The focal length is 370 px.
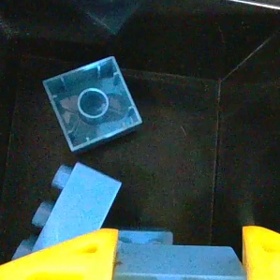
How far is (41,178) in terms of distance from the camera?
0.562ft

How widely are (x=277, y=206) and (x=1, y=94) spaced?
11.4 centimetres

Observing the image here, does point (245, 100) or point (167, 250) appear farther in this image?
point (245, 100)

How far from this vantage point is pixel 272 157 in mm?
120

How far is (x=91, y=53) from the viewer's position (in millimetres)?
168

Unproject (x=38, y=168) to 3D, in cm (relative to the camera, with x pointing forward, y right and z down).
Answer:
(17.2, -4.6, 1.3)

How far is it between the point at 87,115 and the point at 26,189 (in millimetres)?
47

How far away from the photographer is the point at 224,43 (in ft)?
0.46

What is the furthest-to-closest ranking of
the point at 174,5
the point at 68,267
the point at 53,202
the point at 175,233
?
the point at 175,233 > the point at 53,202 > the point at 174,5 > the point at 68,267

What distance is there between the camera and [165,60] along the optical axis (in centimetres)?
16.6

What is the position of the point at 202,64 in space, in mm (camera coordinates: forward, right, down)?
(165, 29, -35)

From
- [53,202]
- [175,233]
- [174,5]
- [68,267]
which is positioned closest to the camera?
[68,267]

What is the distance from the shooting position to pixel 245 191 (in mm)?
140

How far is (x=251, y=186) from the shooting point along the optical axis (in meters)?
0.14

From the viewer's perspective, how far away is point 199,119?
0.18 meters

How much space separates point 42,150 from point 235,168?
0.287 feet

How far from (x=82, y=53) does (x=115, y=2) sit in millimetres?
51

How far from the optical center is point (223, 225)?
6.33 inches

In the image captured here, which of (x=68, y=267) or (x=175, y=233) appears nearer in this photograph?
(x=68, y=267)

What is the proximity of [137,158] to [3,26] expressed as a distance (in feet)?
0.26

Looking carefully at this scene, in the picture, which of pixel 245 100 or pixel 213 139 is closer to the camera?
pixel 245 100

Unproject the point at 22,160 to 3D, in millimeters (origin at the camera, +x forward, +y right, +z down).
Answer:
(171, -53, 9)
